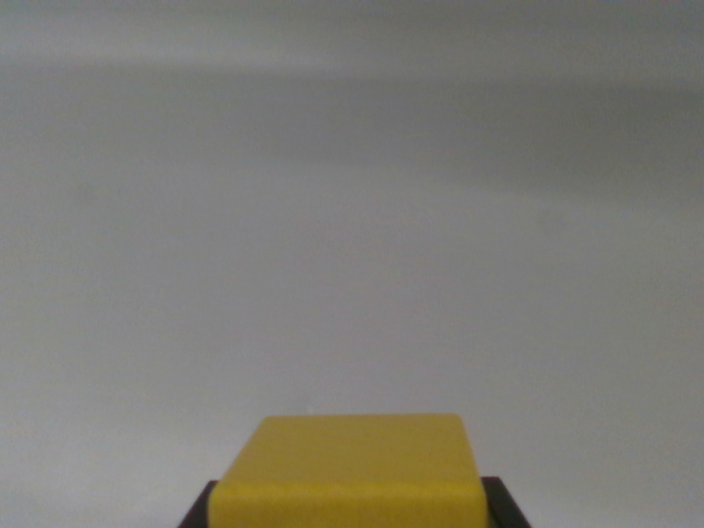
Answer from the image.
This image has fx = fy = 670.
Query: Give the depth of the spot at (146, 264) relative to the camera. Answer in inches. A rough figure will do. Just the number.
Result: 14
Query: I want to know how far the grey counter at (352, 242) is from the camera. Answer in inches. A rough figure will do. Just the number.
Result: 14
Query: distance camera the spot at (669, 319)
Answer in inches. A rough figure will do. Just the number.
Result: 13
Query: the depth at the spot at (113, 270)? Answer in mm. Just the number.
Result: 366
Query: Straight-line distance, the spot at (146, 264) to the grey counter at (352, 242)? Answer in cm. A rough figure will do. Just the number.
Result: 11
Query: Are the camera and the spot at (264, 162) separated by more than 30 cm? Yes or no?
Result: Yes
